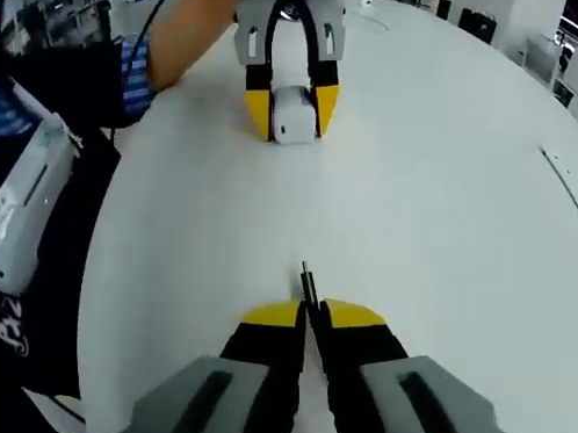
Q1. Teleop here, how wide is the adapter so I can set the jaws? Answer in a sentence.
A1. The real width of the adapter is roughly 3.7 cm.

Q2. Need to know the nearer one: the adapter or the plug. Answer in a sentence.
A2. Of the two, the adapter and the plug, the one nearest the camera is the plug.

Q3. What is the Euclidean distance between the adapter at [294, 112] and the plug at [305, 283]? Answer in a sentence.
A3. The real-world distance between the adapter and the plug is approximately 13.8 cm.

